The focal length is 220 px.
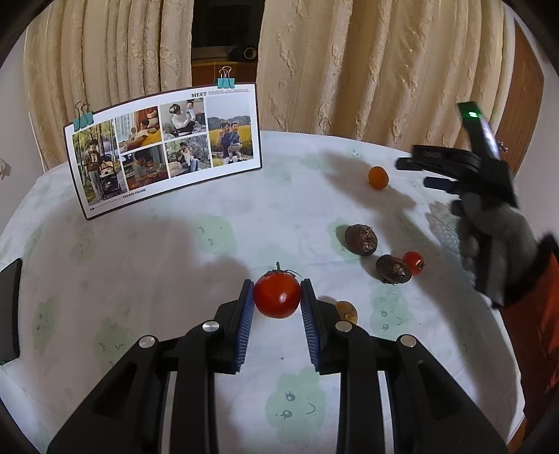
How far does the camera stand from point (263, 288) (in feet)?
0.379

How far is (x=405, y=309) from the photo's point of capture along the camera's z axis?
0.187 metres

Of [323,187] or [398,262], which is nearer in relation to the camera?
[398,262]

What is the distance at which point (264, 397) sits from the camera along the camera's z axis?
0.399 feet

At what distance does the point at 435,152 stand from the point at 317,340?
225mm

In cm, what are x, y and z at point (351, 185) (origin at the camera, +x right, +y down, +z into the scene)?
(12.1, -7.0, 34.1)

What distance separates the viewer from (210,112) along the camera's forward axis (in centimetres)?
26.3

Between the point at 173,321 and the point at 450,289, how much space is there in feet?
1.052

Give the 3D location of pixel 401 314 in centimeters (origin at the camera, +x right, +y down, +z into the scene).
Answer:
(12.7, 9.0, 18.3)

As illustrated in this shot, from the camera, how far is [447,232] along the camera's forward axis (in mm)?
291

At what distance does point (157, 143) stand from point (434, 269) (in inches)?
16.12

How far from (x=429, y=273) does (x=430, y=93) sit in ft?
2.615

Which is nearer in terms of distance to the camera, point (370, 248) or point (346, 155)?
point (370, 248)

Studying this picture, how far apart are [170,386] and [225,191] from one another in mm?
246

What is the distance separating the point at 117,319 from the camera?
142mm

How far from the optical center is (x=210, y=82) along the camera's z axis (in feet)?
1.711

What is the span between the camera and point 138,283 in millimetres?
173

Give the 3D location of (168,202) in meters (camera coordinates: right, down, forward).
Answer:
(-0.150, -0.034, 0.263)

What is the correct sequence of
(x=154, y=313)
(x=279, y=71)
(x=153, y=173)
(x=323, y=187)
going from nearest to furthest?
(x=154, y=313), (x=153, y=173), (x=323, y=187), (x=279, y=71)

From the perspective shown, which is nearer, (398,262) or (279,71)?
(398,262)

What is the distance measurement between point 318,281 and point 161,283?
154mm

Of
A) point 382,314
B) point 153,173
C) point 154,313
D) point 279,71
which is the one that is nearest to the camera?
point 154,313

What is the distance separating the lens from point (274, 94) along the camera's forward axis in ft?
1.811
